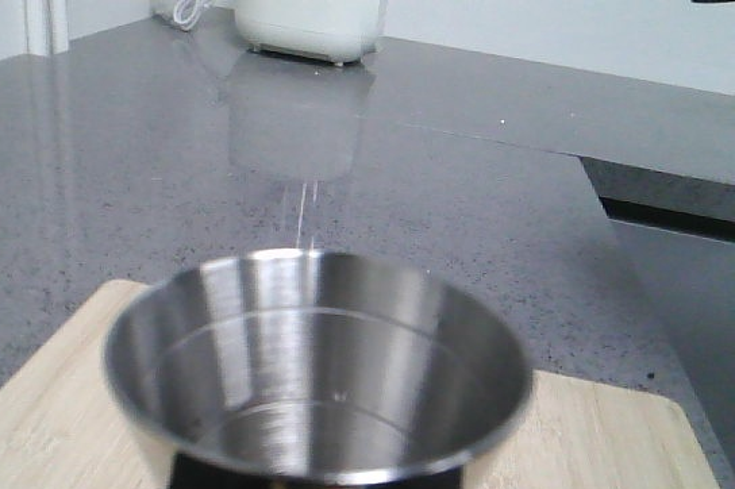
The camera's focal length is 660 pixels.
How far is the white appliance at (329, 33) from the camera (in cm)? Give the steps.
Actual size ≈ 20.1 cm
Opposite edges: (239, 33), (381, 33)
Apparent size = 381 - 239 = 142 px
Distance = focal length · actual size / apparent size = 660 · 20.1 / 142 = 93.4 cm
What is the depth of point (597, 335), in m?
0.388
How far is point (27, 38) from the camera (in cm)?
76.0
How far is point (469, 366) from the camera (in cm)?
8.2
